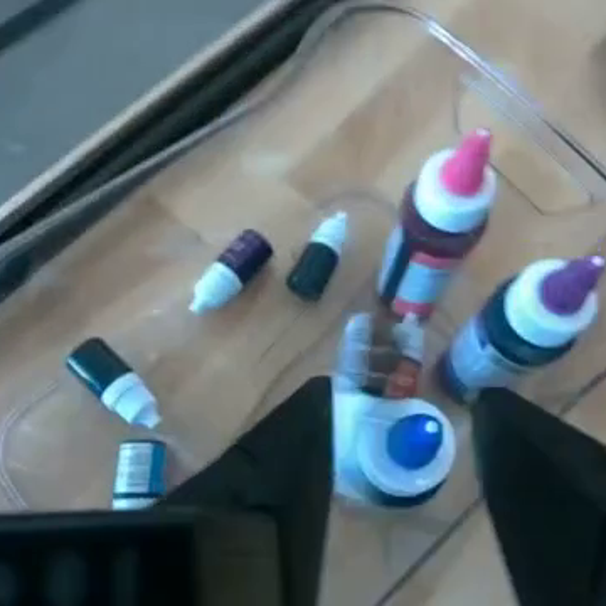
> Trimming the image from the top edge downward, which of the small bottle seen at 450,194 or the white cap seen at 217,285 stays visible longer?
the white cap
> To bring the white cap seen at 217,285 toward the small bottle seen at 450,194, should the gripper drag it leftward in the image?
no
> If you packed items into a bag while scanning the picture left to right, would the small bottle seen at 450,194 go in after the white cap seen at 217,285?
yes
